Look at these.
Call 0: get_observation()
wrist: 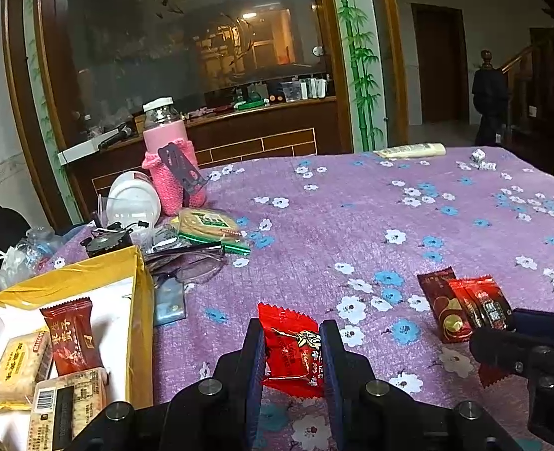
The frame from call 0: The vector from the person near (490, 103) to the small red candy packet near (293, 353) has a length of 3270 mm.
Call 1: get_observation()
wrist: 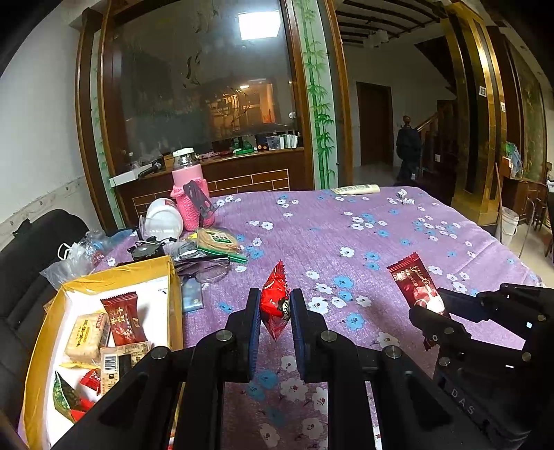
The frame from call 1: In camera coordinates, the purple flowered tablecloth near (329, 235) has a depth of 385 mm.
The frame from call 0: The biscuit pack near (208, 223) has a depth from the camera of 354 mm.
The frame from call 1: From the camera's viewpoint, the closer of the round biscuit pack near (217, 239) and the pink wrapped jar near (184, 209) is the round biscuit pack.
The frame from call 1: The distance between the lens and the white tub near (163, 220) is 394 mm.
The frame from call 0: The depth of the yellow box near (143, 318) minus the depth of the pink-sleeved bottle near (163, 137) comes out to -212 mm.
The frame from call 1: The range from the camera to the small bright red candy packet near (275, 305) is 104 mm.
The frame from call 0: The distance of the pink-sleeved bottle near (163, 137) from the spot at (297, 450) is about 430 mm.
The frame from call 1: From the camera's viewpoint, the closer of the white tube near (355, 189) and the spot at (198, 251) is the spot at (198, 251).
